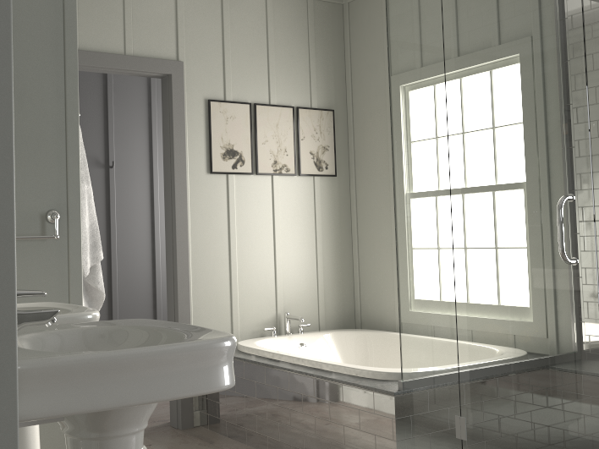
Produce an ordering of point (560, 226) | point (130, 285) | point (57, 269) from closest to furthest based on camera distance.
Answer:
point (560, 226), point (57, 269), point (130, 285)

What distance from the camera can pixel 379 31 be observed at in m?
4.98

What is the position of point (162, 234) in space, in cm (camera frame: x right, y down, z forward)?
(-107, 8, 580)

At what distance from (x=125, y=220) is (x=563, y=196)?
381 cm

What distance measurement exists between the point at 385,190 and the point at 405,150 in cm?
186

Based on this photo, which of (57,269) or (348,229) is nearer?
(57,269)

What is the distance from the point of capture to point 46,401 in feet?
4.41

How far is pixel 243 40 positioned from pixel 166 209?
3.98 feet

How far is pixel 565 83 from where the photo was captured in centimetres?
252

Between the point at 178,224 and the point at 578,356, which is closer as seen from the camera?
the point at 578,356

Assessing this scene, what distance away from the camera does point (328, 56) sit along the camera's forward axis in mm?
5164

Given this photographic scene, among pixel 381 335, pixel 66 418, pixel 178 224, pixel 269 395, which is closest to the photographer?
pixel 66 418

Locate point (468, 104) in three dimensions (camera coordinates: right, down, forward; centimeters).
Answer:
(63, -45, 285)

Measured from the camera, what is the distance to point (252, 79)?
4783 mm

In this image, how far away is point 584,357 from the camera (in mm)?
2497

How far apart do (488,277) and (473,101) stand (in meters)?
0.65

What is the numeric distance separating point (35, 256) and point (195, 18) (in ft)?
7.22

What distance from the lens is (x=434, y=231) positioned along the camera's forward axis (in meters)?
3.00

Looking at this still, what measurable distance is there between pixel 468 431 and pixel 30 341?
177 cm

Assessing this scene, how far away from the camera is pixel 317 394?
11.6 ft

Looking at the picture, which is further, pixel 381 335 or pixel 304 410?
pixel 381 335

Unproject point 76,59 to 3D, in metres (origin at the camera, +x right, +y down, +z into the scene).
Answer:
(-0.93, -0.69, 3.03)

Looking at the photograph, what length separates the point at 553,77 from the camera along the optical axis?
256 centimetres
